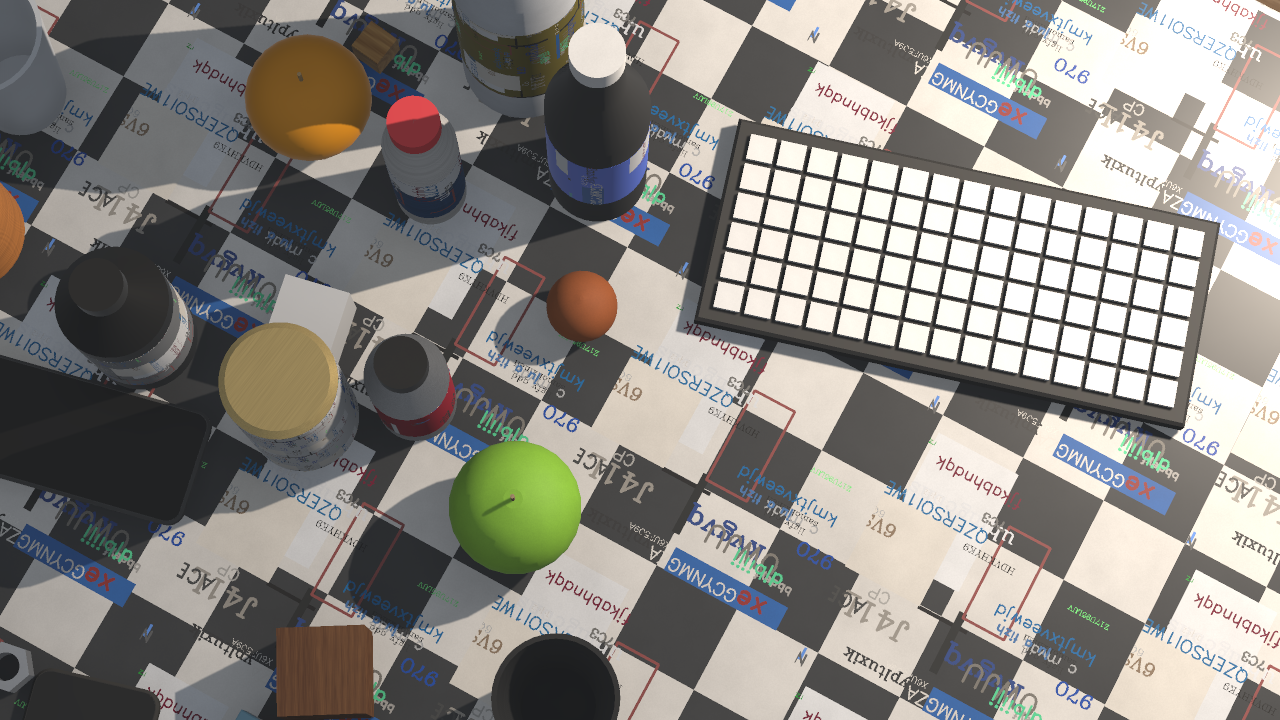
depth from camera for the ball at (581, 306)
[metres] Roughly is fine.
~1.4 meters
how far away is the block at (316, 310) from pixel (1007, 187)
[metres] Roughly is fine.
~0.4 meters
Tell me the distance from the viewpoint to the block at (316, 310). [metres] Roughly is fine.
~1.4 meters
